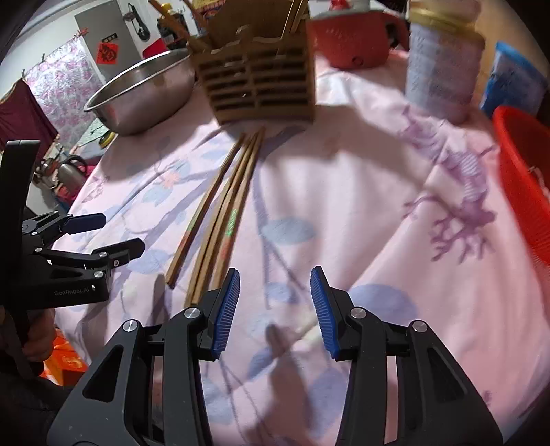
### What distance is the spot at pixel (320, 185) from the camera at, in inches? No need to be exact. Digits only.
8

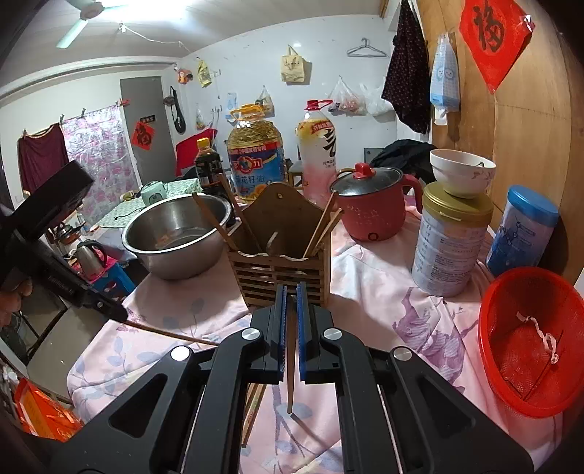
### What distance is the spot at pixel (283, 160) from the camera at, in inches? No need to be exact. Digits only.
26

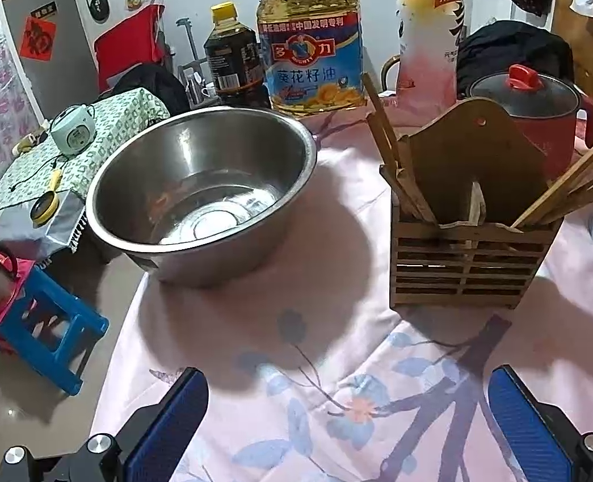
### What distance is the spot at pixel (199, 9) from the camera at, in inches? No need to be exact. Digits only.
85

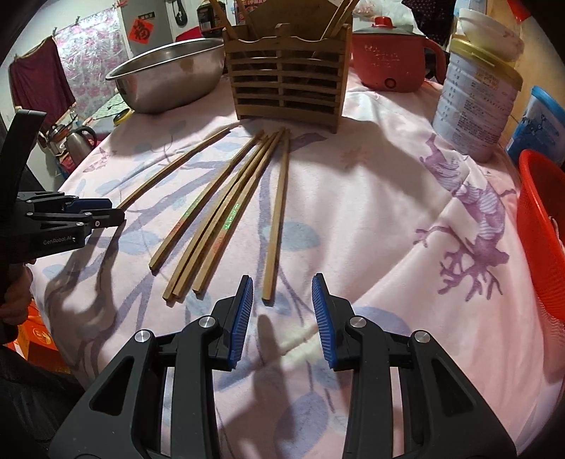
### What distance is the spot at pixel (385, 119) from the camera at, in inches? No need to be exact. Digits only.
11

